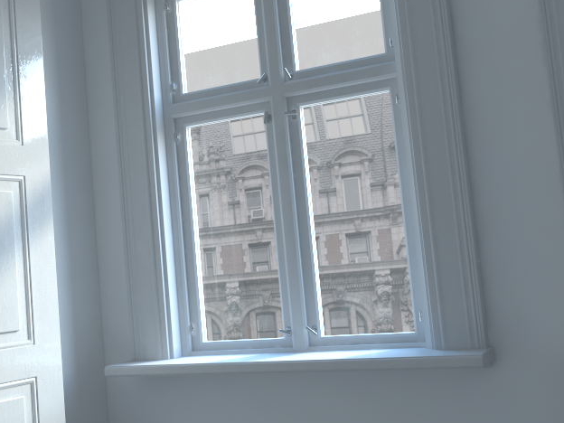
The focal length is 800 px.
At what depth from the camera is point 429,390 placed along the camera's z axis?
2884 mm

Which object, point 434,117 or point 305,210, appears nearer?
point 434,117

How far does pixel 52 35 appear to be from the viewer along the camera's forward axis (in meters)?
3.33

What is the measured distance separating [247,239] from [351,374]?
0.69m

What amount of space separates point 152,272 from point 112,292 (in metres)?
0.27

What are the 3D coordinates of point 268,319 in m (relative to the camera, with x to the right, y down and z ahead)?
(-0.05, 0.43, 3.22)

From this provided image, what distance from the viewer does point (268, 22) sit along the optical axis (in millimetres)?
3203

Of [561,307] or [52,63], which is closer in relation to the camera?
[561,307]

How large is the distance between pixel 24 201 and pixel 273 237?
0.98 meters

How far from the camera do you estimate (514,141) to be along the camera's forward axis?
2.79m

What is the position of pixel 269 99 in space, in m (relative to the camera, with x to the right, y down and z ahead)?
(-0.05, -0.45, 3.21)

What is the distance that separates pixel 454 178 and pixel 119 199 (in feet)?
4.70

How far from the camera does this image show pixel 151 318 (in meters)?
3.27

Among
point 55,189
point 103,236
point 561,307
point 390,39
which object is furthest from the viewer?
point 103,236

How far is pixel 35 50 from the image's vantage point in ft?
9.74

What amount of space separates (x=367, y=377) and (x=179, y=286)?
869 mm

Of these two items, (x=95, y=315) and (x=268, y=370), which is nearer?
(x=268, y=370)

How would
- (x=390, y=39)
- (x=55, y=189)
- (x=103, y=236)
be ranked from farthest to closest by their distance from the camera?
(x=103, y=236) → (x=55, y=189) → (x=390, y=39)

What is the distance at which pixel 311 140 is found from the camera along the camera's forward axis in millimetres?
3172

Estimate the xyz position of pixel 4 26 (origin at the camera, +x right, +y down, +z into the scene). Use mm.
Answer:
(-1015, -675, 2860)

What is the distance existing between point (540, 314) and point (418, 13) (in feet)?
3.68

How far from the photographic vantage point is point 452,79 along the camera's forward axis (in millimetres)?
2816

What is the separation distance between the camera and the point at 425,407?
2888mm
